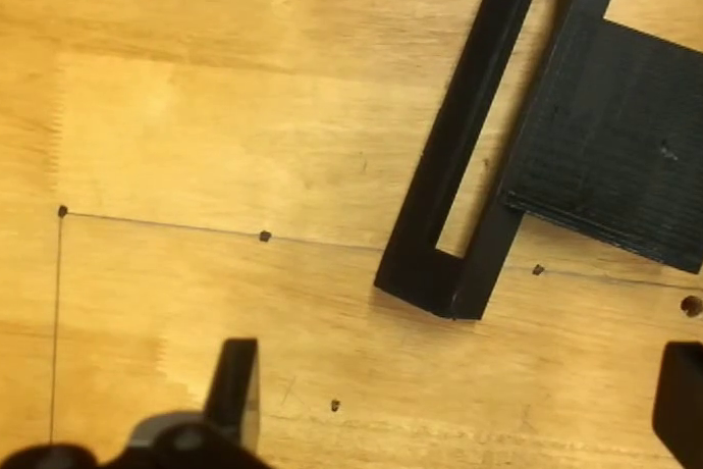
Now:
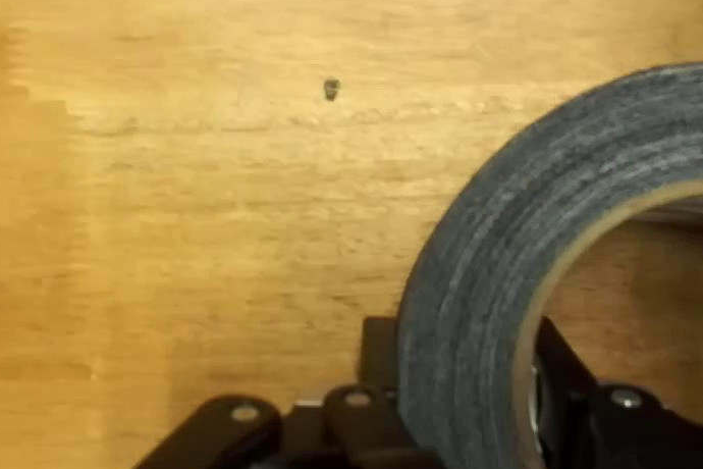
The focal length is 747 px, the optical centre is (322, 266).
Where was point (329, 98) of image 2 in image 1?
[333, 410]
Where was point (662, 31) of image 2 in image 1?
[519, 408]
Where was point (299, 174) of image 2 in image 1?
[311, 448]
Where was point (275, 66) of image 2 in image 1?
[306, 387]
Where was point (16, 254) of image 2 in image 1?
hidden
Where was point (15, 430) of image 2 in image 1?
out of view
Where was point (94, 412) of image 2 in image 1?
out of view
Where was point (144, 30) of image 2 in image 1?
hidden
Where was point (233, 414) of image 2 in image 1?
on the gripper
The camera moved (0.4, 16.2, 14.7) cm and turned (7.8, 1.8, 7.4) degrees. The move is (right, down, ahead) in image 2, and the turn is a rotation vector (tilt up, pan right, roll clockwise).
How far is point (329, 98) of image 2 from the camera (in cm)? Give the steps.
Same point in image 1: (333, 410)
Lens distortion: small
Without the rotation = (333, 410) rotated by (-7.8, -1.8, -7.4) degrees = (335, 517)
Disparity in y = 517 − 98 = 419 px
Pixels from centre = 517 − 266 = 251 px
Depth = (focal length × move down − pixels from centre × move ahead) / disparity = (747 × 16.2 − 251 × 14.7) / 419 = (12101.4 − 3689.7) / 419 = 8411.7 / 419 = 20.1 cm
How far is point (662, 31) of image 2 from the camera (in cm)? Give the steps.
Same point in image 1: (519, 408)
Lens distortion: small
Without the rotation = (519, 408) rotated by (-7.8, -1.8, -7.4) degrees = (524, 489)
Disparity in y = 489 − 31 = 458 px
Pixels from centre = 489 − 266 = 223 px
Depth = (focal length × move down − pixels from centre × move ahead) / disparity = (747 × 16.2 − 223 × 14.7) / 458 = (12101.4 − 3278.1) / 458 = 8823.3 / 458 = 19.3 cm
